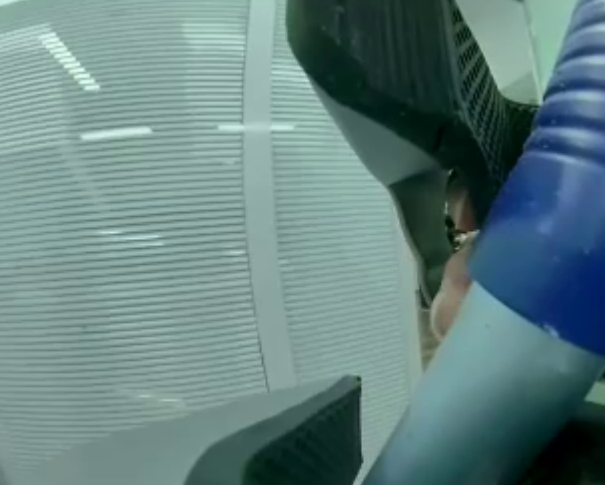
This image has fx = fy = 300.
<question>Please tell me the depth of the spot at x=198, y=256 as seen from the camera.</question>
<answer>0.989 meters.</answer>
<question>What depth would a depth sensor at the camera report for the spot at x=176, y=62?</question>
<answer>0.975 meters.</answer>
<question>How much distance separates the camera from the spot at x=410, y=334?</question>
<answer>1.074 meters.</answer>
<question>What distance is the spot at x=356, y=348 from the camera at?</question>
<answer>1.049 meters.</answer>
